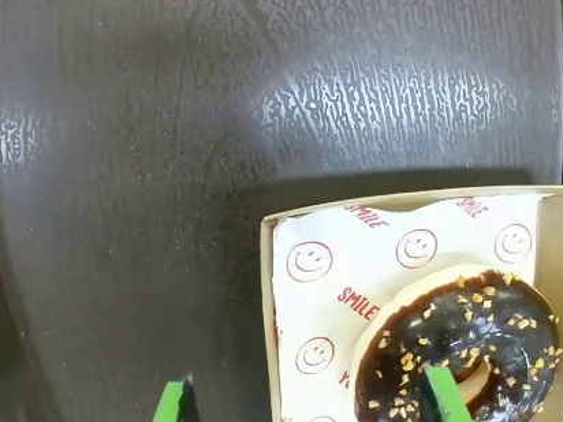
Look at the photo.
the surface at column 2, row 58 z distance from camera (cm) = 17.2
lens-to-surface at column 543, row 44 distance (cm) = 18.1
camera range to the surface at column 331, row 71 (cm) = 18.1
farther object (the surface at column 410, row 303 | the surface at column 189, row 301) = surface at column 189, row 301
